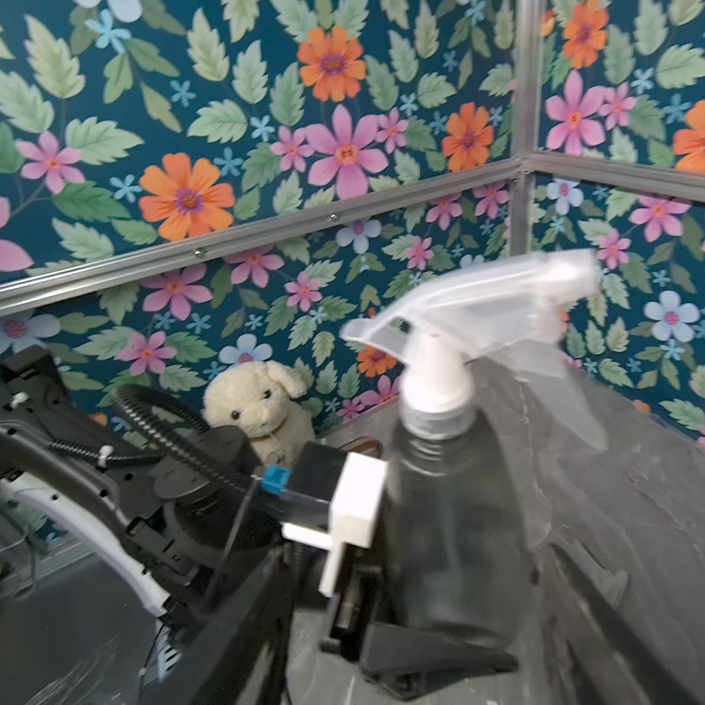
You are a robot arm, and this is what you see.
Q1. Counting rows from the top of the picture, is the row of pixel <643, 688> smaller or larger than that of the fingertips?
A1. larger

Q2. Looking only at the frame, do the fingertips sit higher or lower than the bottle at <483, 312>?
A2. lower

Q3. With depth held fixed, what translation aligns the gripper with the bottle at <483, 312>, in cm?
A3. right 2.6 cm / up 3.6 cm

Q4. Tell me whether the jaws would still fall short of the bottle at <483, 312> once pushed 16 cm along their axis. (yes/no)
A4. no

